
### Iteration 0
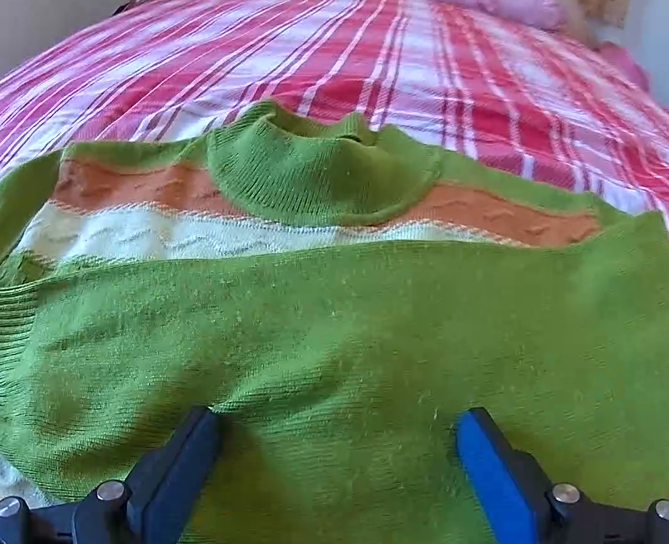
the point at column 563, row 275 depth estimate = 159 mm
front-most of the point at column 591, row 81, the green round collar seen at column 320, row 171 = the green round collar seen at column 320, row 171
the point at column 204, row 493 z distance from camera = 96 mm

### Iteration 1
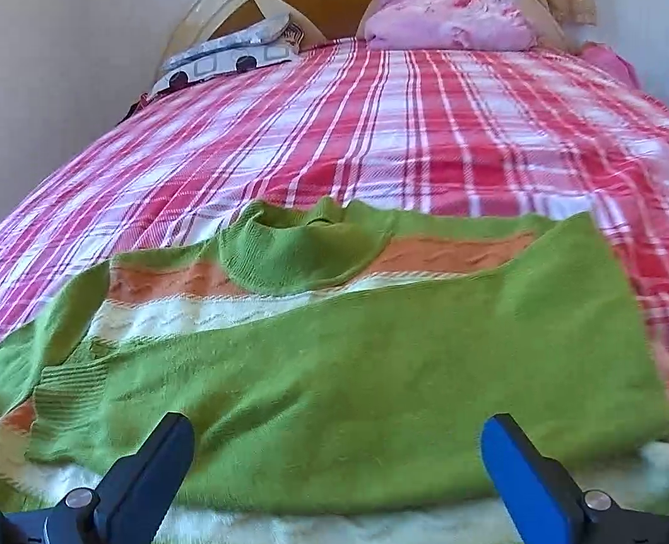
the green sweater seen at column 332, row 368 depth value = 179 mm
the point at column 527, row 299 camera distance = 190 mm

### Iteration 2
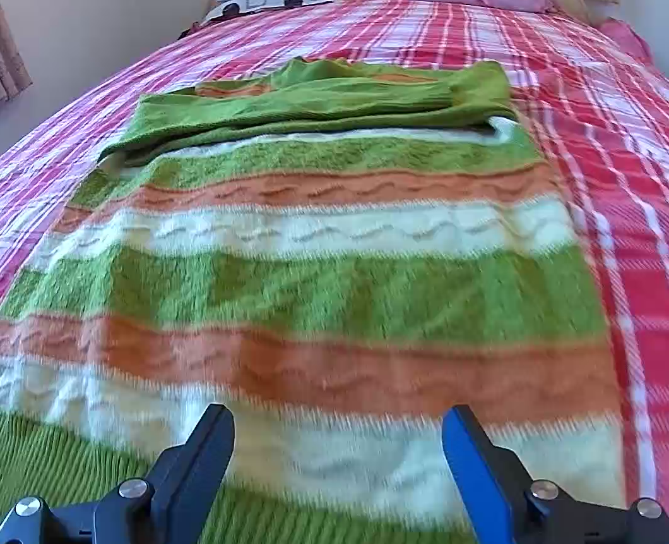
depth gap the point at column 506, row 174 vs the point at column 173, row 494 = 152 mm
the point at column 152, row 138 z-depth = 340 mm
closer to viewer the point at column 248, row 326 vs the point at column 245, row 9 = the point at column 248, row 326

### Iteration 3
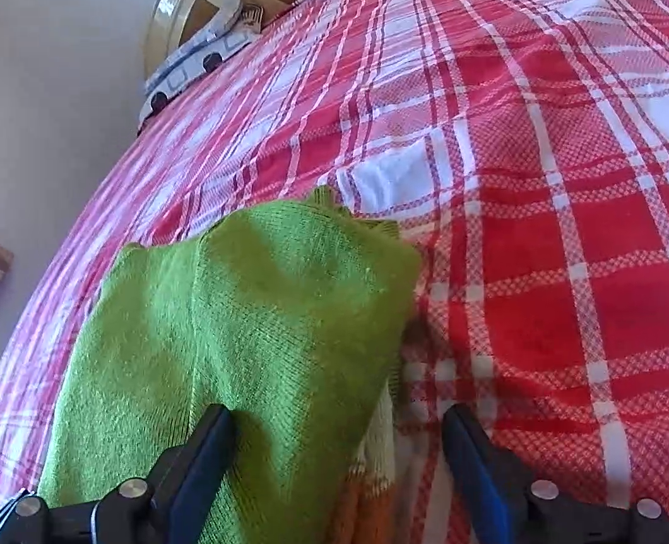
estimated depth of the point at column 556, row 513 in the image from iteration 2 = 58 mm
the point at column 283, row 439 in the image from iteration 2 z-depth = 139 mm
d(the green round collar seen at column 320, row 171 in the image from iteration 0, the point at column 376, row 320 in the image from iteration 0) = 86 mm
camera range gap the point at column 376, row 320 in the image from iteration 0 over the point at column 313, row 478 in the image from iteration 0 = 36 mm
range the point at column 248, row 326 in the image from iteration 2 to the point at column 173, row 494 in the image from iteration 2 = 104 mm
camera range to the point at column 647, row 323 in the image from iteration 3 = 90 mm
